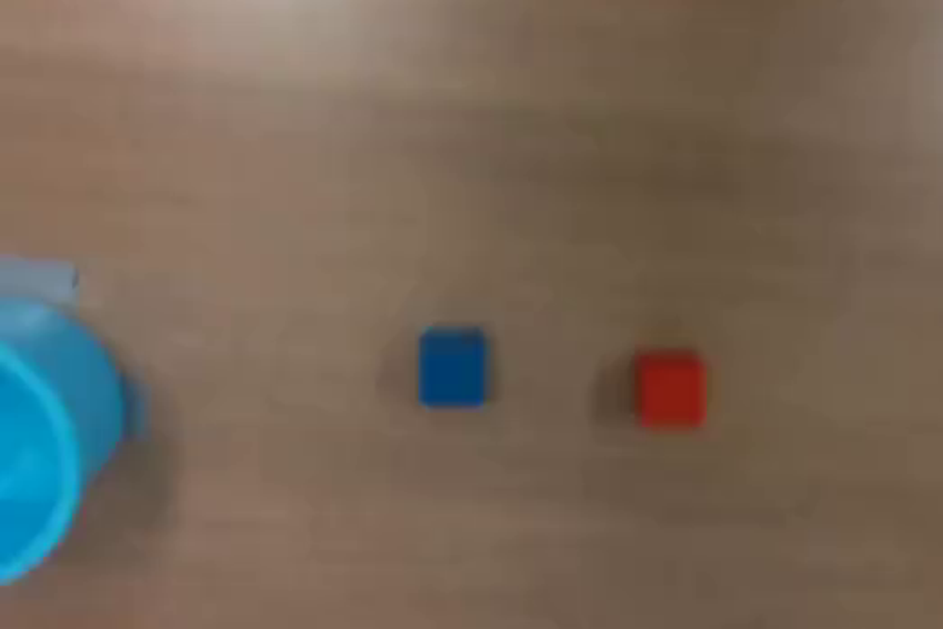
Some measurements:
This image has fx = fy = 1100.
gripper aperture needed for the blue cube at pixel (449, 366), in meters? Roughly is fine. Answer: 0.03 meters.
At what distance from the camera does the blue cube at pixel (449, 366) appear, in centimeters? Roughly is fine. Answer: 42 centimeters.
